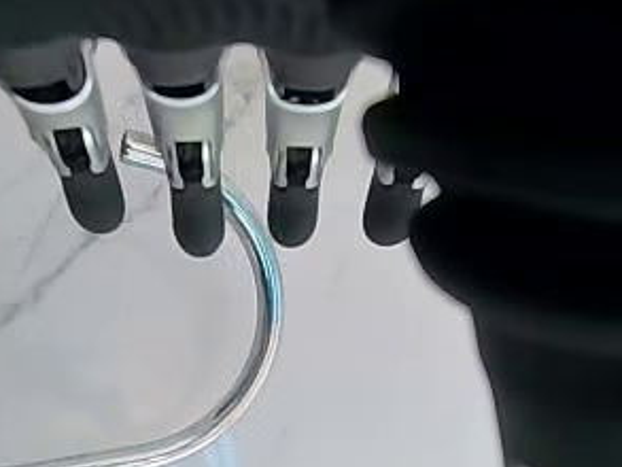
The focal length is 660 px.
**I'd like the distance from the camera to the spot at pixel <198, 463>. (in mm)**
About 521 millimeters.

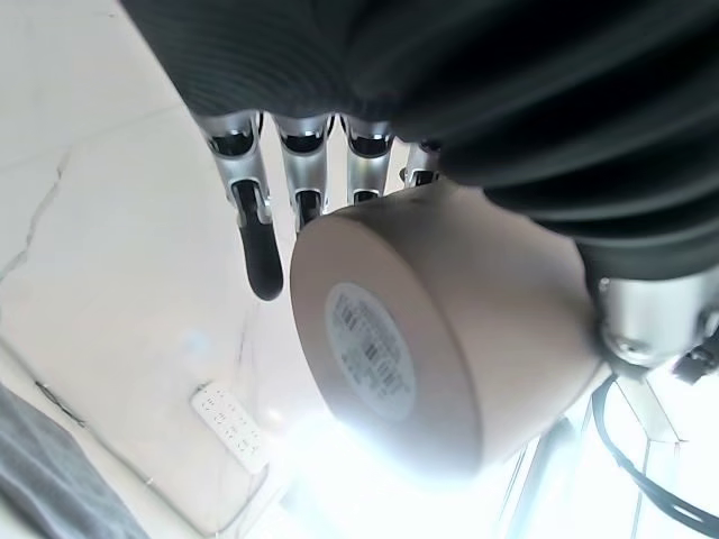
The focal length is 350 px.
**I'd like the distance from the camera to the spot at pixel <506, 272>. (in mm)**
About 80 millimeters.

